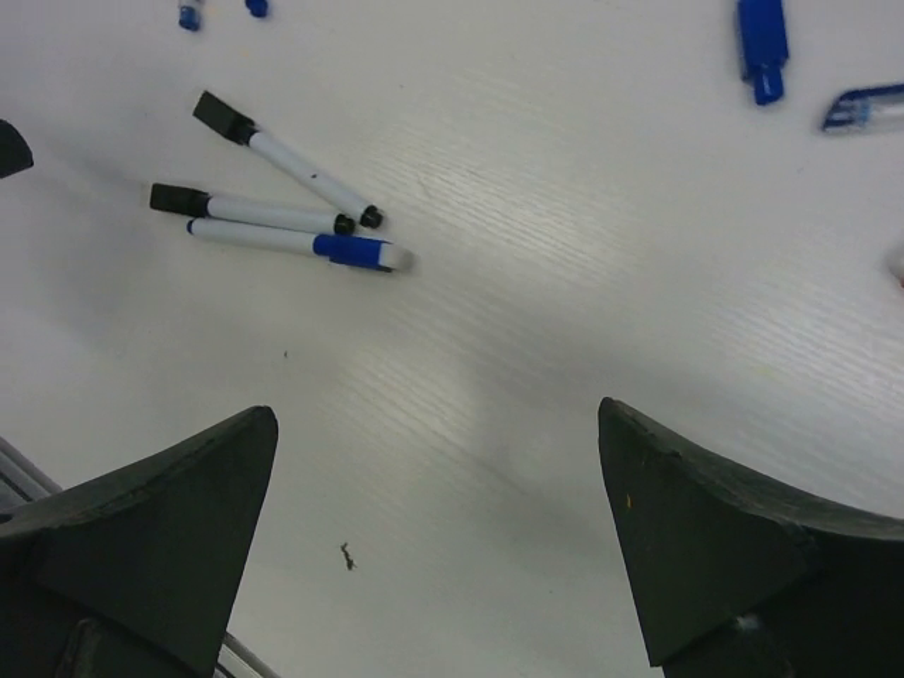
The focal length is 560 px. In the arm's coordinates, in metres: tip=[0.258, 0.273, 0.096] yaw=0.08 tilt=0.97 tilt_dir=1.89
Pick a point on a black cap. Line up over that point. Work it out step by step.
Black cap: at (233, 126)
Spot straight below the gripper: (502, 401)
Error right in the image ≈ -0.114 m
Error up in the image ≈ 0.120 m
Image right, in the arm's axes = (cos(yaw), sin(yaw)) = (cos(0.08), sin(0.08)) = (0.997, 0.080)
Image up, in the arm's axes = (-sin(yaw), cos(yaw)) = (-0.080, 0.997)
Move = error right · image right + error up · image up = -0.114 · (0.997, 0.080) + 0.120 · (-0.080, 0.997) = (-0.123, 0.111) m
Target = tip + move = (0.258, 0.273) + (-0.123, 0.111) = (0.135, 0.384) m
Length of the move = √((-0.123)² + 0.111²) = 0.166 m
Lined up to begin with (within 0.02 m)? 0.166 ≥ 0.02, so no
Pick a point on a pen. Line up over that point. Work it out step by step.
Pen: at (362, 253)
Spot straight below the gripper: (502, 401)
Error right in the image ≈ -0.051 m
Error up in the image ≈ 0.059 m
Image right, in the arm's axes = (cos(yaw), sin(yaw)) = (cos(0.08), sin(0.08)) = (0.997, 0.080)
Image up, in the arm's axes = (-sin(yaw), cos(yaw)) = (-0.080, 0.997)
Move = error right · image right + error up · image up = -0.051 · (0.997, 0.080) + 0.059 · (-0.080, 0.997) = (-0.056, 0.055) m
Target = tip + move = (0.258, 0.273) + (-0.056, 0.055) = (0.202, 0.328) m
Length of the move = √((-0.056)² + 0.055²) = 0.078 m
Lined up to begin with (within 0.02 m)? 0.078 ≥ 0.02, so no
